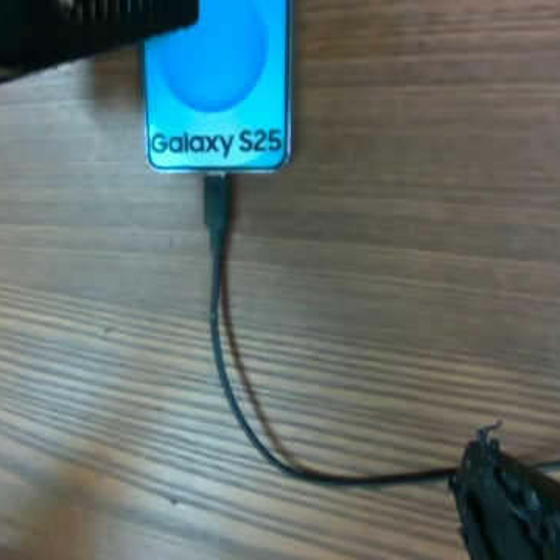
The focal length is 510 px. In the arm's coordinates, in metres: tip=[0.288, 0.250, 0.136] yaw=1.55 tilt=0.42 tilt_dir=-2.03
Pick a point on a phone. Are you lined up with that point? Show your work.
Phone: at (217, 64)
Where the gripper would land: (338, 280)
Offset right in the picture ≈ -0.055 m
Offset up in the picture ≈ 0.091 m
Picture right, in the arm's axes = (cos(yaw), sin(yaw)) = (cos(1.55), sin(1.55)) = (0.021, 1.000)
Picture up, in the arm's axes = (-sin(yaw), cos(yaw)) = (-1.000, 0.021)
Move = offset right * picture right + offset up * picture up = -0.055 * (0.021, 1.000) + 0.091 * (-1.000, 0.021) = (-0.092, -0.053) m
New position = tip + move = (0.288, 0.250) + (-0.092, -0.053) = (0.196, 0.197) m
Distance to move = sqrt((-0.092)^2 + (-0.053)^2) = 0.106 m
Lined up (within 0.02 m)? 0.106 >= 0.02, so no
